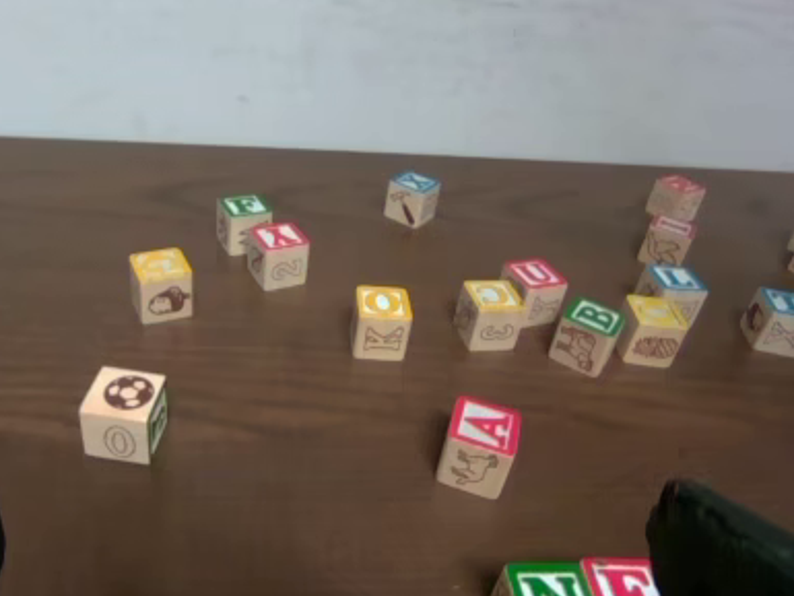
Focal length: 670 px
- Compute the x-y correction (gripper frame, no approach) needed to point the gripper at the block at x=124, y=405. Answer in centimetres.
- The sideways and vertical offset from the gripper's axis to the block at x=124, y=405 is 8.4 centimetres to the left and 10.2 centimetres down.
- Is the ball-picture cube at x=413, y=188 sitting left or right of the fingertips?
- I'd say right.
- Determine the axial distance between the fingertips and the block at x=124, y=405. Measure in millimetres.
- Approx. 164 millimetres.
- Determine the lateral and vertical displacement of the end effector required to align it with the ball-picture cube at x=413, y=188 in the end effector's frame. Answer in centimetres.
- Move the gripper 6.9 centimetres to the right and 8.5 centimetres down.
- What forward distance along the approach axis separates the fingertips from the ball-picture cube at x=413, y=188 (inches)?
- It's 16.0 inches.
